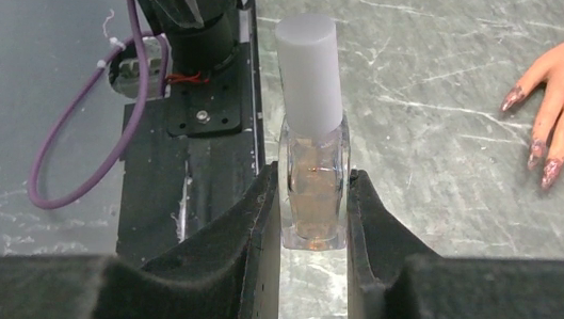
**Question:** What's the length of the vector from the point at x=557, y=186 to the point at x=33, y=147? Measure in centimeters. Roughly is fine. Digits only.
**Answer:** 49

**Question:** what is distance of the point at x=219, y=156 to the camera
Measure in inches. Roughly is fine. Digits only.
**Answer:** 17

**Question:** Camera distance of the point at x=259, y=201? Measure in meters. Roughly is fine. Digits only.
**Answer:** 0.11

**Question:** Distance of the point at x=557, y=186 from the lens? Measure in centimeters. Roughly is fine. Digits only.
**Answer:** 39

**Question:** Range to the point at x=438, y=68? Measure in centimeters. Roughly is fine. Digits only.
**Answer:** 47

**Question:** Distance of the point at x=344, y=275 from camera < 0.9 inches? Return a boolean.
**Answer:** False

